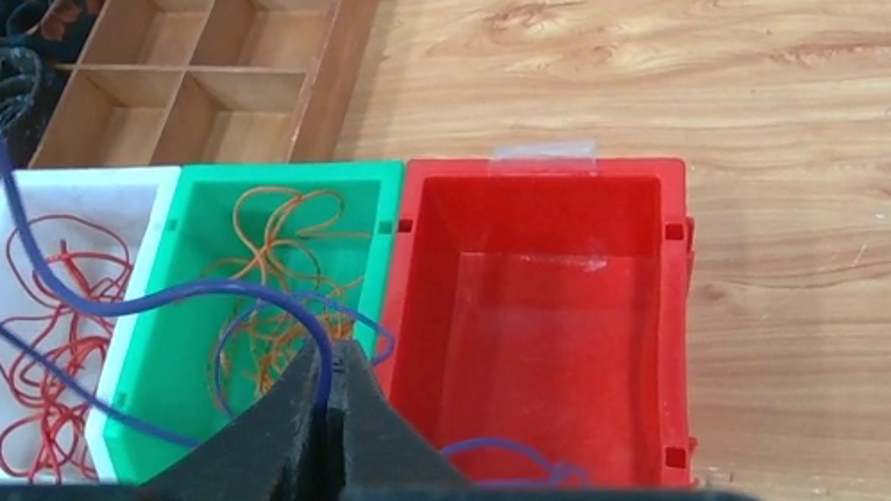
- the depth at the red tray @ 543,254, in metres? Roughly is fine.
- Looks like 0.39m.
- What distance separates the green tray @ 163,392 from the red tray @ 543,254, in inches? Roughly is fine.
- About 8in apart.
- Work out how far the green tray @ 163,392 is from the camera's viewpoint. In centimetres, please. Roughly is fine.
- Its depth is about 37cm.
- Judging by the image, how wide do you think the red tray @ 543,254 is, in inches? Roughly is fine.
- About 5in, judging by the image.
